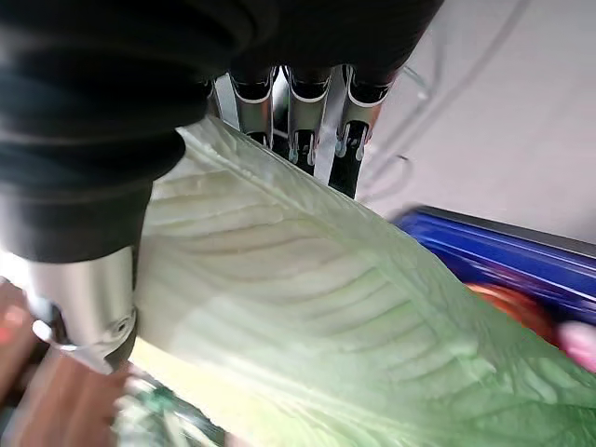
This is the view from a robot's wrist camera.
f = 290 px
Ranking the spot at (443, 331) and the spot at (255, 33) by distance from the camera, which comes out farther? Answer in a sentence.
Between the spot at (443, 331) and the spot at (255, 33), the more distant from the lens is the spot at (443, 331).
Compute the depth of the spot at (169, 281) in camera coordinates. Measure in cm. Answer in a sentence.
From the lens, the spot at (169, 281) is about 15.3 centimeters away.
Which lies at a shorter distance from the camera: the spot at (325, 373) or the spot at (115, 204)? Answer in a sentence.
Comparing how far the spot at (325, 373) and the spot at (115, 204) are from the camera, the nearer is the spot at (115, 204).
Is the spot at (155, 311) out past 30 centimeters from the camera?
No.
